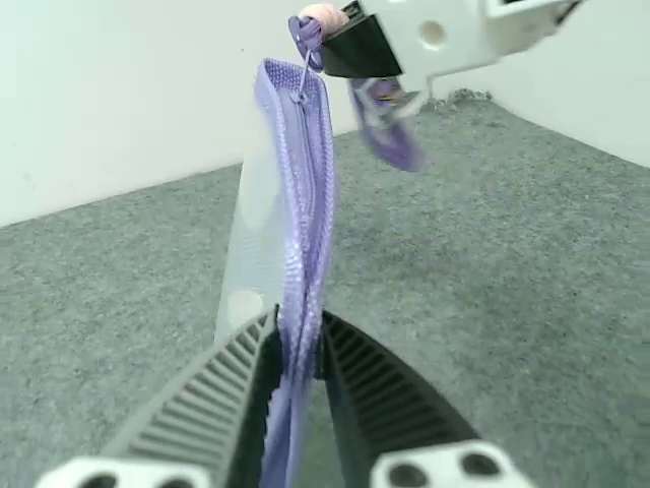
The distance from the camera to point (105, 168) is 47 cm.
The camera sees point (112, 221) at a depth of 45 cm.
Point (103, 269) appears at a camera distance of 40 cm.
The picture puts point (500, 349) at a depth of 35 cm.
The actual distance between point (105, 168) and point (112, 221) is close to 6 cm.
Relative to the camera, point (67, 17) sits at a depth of 39 cm.
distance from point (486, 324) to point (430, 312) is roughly 4 cm
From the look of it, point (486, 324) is 37 cm from the camera.
